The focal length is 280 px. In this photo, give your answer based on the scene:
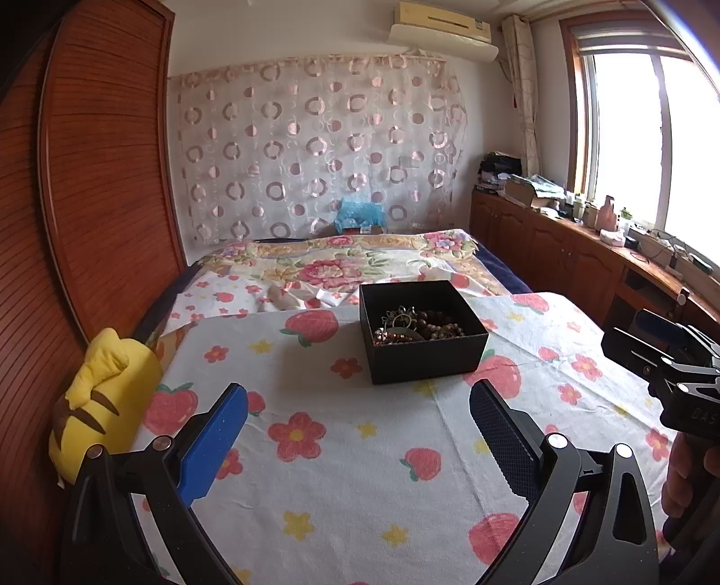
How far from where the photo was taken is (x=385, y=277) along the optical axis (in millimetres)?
1124

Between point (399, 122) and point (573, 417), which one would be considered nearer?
point (573, 417)

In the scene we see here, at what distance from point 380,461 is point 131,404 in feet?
1.595

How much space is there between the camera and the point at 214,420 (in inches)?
3.03

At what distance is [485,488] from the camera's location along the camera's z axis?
18.0cm

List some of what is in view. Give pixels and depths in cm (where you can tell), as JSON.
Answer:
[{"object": "yellow plush toy", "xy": [97, 405]}, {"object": "floral quilt", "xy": [342, 266], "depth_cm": 122.6}, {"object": "black open box", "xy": [428, 356], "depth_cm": 27.3}]

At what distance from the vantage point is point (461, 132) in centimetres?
179.1

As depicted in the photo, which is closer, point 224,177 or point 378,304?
point 378,304

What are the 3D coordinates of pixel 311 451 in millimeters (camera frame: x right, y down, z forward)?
(-43, 130, 221)

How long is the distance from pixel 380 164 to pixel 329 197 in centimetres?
46.9

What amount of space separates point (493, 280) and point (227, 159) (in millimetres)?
1929

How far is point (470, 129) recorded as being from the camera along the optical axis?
1.792 meters

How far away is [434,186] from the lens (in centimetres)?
196.1

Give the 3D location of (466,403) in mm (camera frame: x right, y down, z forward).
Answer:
(112, 102, 262)

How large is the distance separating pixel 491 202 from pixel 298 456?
2180mm

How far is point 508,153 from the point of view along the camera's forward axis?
74.02 inches

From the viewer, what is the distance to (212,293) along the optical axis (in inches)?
35.95

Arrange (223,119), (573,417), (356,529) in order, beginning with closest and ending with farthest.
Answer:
(356,529), (573,417), (223,119)
